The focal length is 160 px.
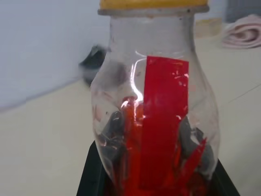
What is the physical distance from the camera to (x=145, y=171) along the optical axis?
0.069m

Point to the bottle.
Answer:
(157,106)

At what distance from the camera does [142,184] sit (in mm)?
68

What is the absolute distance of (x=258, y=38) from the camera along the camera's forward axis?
464 mm

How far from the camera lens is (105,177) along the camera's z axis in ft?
0.217

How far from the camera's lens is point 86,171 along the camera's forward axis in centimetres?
6.5

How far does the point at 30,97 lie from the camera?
1.518 feet

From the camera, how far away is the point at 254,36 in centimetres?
47.3

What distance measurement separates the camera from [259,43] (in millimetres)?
469
